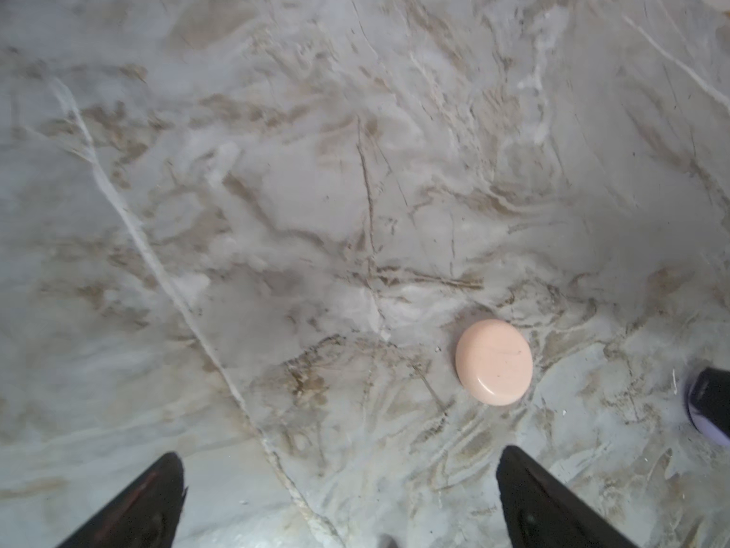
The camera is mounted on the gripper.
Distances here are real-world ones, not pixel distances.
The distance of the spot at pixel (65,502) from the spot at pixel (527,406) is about 0.268 m.
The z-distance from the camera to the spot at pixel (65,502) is 0.136 m.
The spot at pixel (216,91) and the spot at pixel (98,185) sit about 0.088 m from each other.
